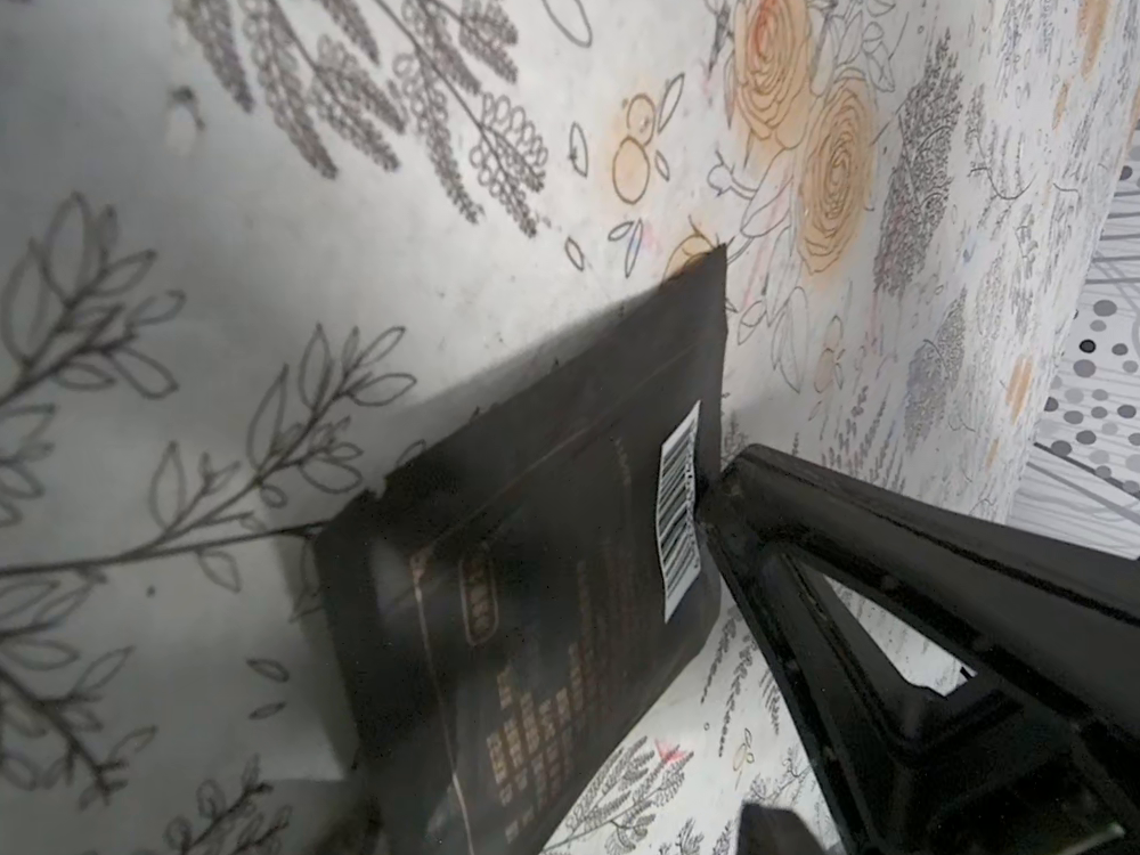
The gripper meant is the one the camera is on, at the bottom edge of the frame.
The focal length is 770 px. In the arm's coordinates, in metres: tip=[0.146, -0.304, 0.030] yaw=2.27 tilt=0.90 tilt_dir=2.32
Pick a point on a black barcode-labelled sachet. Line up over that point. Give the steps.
Black barcode-labelled sachet: at (673, 487)
Spot straight below the gripper: (470, 782)
Error right in the picture: about 0.052 m
Error up in the picture: about 0.019 m
Picture right, in the arm's axes = (cos(yaw), sin(yaw)) = (cos(2.27), sin(2.27)) = (-0.644, 0.765)
Picture up, in the arm's axes = (-sin(yaw), cos(yaw)) = (-0.765, -0.644)
Move = error right * picture right + error up * picture up = 0.052 * (-0.644, 0.765) + 0.019 * (-0.765, -0.644) = (-0.048, 0.028) m
Target = tip + move = (0.146, -0.304) + (-0.048, 0.028) = (0.098, -0.276) m
Length of the move = sqrt((-0.048)^2 + 0.028^2) = 0.056 m
Lined up before the move (within 0.02 m)? 0.056 >= 0.02, so no
